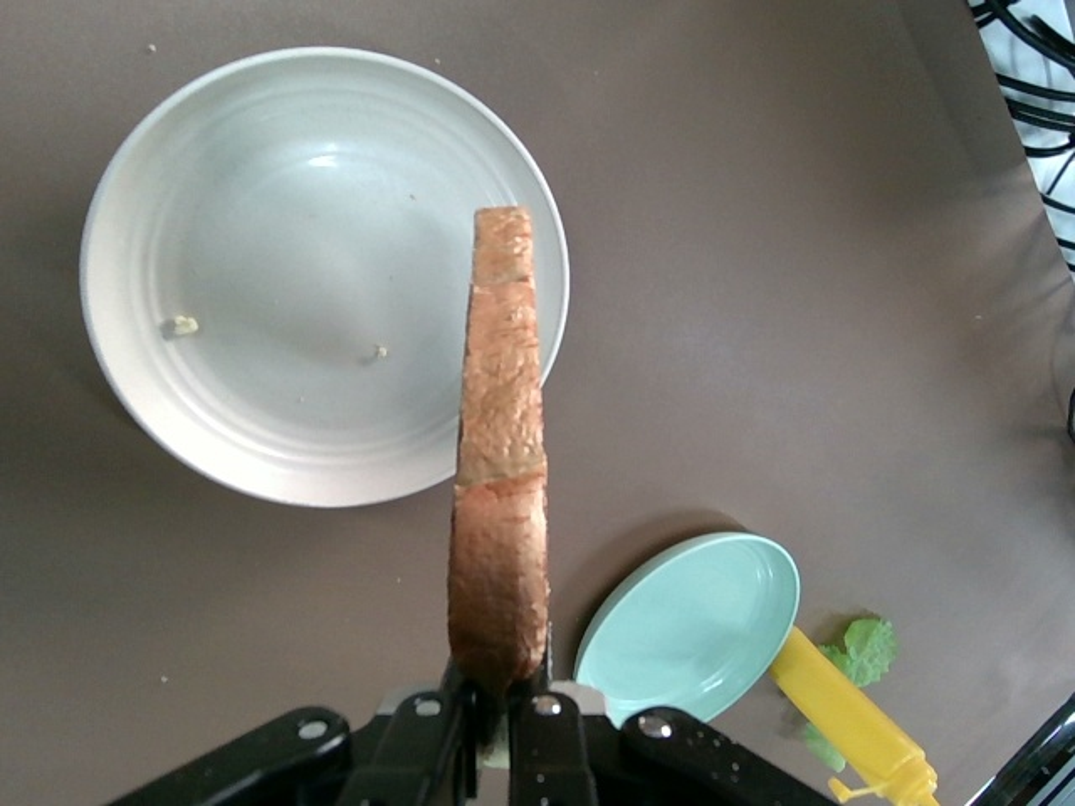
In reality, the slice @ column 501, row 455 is 1.7 cm wide.
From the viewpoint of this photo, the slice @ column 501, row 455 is 13.3 cm away.
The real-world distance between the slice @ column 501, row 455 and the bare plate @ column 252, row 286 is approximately 19.7 cm.
